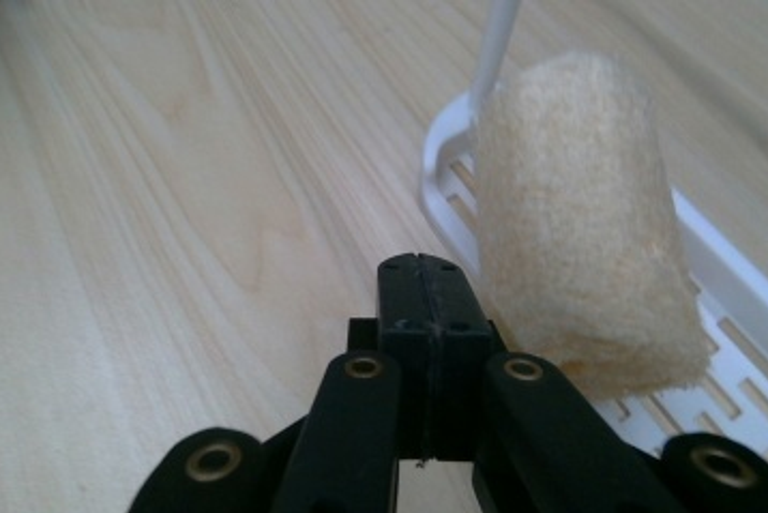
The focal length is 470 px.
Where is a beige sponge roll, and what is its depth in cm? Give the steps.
Pixel: (578, 226)
Opposite edges: (481, 254), (672, 207)
Size in the image = √((672 − 481)² + (254 − 207)²) = 197 px
Actual size ≈ 4.6 cm
Depth = focal length × actual size / size in the image = 470 × 4.6 / 197 = 11.0 cm
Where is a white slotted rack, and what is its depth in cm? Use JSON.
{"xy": [762, 323], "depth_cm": 13.5}
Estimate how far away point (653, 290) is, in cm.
9.9
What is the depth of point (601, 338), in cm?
10.2
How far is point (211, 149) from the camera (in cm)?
17.4
